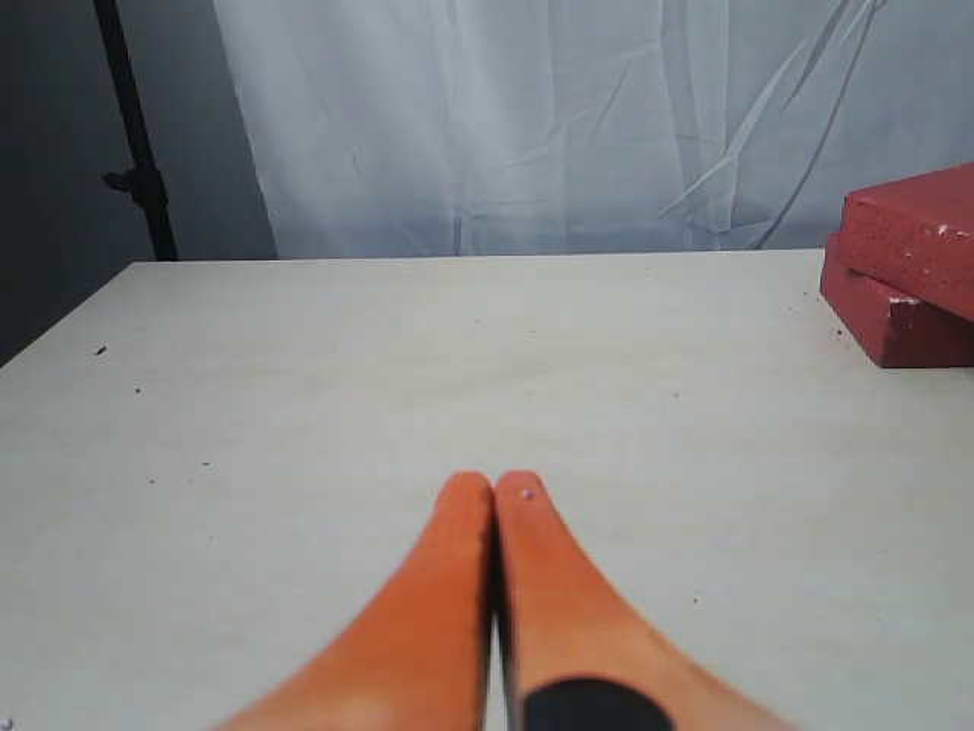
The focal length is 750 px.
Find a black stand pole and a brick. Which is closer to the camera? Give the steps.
Black stand pole: at (143, 183), depth ≈ 74.1 cm
Brick: at (901, 331), depth ≈ 47.8 cm
Compare the depths: 47.8 < 74.1
Closer: brick
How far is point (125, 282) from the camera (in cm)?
68.9
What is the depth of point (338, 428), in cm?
46.6
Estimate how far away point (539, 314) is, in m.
0.587
